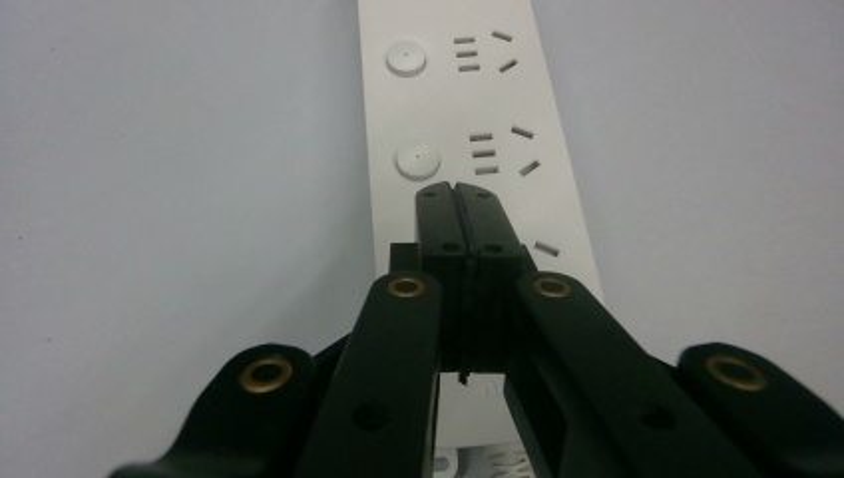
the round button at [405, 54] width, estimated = 0.6 inches
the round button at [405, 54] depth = 6.4 inches
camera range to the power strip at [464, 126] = 6.0 inches
